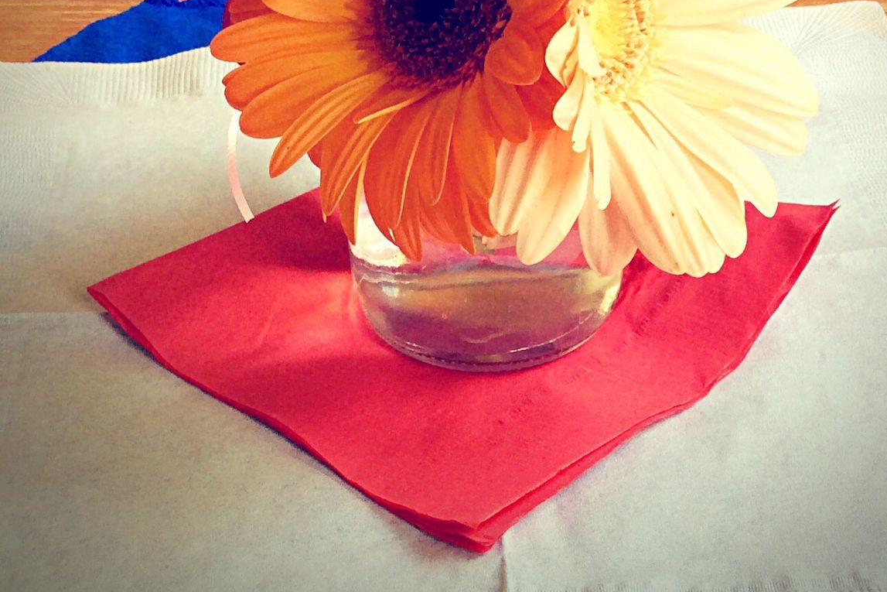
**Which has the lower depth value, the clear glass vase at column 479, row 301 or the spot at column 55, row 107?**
That would be the clear glass vase at column 479, row 301.

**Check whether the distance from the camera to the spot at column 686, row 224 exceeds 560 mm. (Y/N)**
N

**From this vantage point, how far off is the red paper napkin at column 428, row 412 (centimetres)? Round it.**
I'd estimate 41 cm.

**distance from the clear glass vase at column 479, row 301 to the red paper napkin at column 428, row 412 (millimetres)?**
Looks like 27 mm.

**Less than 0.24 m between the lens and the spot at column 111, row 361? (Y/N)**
N

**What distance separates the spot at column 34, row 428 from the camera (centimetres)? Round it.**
Roughly 41 cm from the viewpoint.

